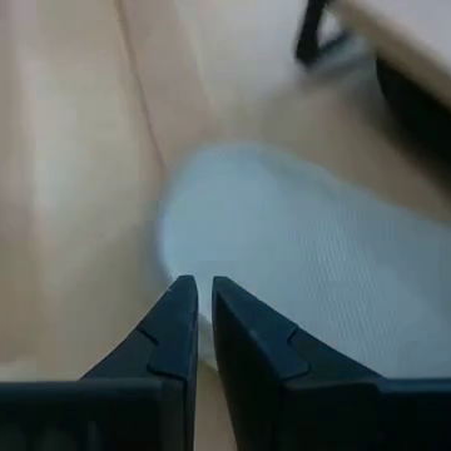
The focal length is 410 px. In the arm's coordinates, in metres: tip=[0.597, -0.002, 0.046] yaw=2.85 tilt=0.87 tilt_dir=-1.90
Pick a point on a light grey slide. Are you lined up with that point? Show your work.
Light grey slide: pixel (422, 298)
Where the gripper would land if it went straight down: (199, 331)
Error right in the picture ≈ 0.082 m
Error up in the picture ≈ 0.011 m
Picture right, in the arm's axes = (cos(yaw), sin(yaw)) = (cos(2.85), sin(2.85)) = (-0.958, 0.287)
Picture up, in the arm's axes = (-sin(yaw), cos(yaw)) = (-0.287, -0.958)
Move = error right × picture right + error up × picture up = 0.082 × (-0.958, 0.287) + 0.011 × (-0.287, -0.958) = (-0.082, 0.013) m
Goal = tip + move = (0.597, -0.002) + (-0.082, 0.013) = (0.515, 0.011) m
Length of the move = √((-0.082)² + 0.013²) = 0.083 m
Lined up (within 0.02 m)? 0.083 ≥ 0.02, so no
